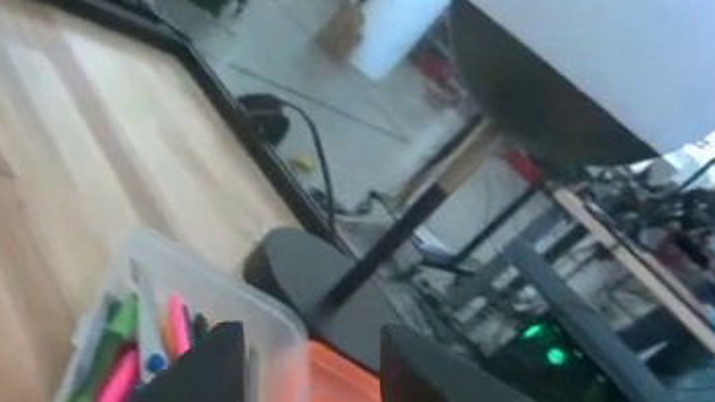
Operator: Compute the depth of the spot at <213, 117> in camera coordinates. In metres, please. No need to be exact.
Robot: 0.73 m
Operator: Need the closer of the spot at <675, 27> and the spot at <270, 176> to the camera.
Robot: the spot at <675, 27>
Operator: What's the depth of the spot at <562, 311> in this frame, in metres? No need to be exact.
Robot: 2.91 m
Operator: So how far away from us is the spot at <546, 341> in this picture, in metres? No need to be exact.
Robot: 2.88 m
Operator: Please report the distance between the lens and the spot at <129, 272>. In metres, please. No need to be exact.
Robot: 0.36 m
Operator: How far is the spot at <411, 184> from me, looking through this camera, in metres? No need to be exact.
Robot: 4.20 m
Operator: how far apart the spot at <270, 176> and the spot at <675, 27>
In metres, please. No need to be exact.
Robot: 0.41 m
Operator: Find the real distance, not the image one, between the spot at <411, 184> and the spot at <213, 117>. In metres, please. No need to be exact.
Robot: 3.50 m
